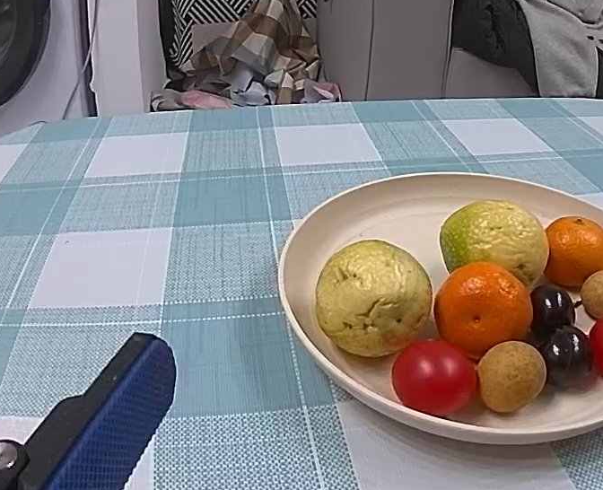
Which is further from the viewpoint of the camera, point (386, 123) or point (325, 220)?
point (386, 123)

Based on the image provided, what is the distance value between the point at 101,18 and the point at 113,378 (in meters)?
1.279

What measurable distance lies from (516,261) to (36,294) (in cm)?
24.4

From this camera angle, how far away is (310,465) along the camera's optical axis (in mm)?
194

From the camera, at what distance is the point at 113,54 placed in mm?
1218

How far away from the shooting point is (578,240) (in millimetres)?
249

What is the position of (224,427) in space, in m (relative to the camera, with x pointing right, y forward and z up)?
(-0.032, 0.209, -0.072)

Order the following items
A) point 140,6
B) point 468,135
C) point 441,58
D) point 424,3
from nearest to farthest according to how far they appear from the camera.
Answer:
1. point 468,135
2. point 424,3
3. point 441,58
4. point 140,6

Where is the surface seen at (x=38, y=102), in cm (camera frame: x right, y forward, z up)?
(-64.7, 119.3, 31.5)

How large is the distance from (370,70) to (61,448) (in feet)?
3.651

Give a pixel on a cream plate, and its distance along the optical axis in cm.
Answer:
[320,236], 28.9 cm

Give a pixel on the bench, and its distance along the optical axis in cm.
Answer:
(150, 245), 31.4 cm

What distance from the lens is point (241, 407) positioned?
0.715 ft

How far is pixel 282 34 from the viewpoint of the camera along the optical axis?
1595 mm

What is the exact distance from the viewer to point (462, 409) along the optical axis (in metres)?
0.206

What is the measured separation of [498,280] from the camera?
8.34 inches

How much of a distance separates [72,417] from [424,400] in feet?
0.458

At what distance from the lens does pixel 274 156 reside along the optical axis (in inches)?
16.27

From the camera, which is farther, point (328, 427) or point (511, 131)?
point (511, 131)
